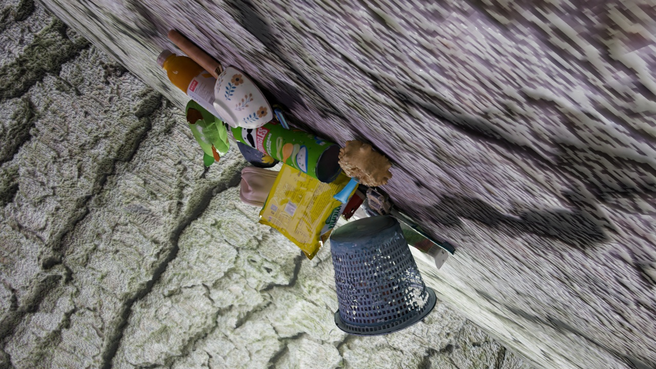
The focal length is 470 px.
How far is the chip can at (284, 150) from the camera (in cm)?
84.4
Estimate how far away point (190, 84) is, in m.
0.921
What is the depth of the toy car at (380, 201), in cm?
92.6
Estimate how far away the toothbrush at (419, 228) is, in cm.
97.4
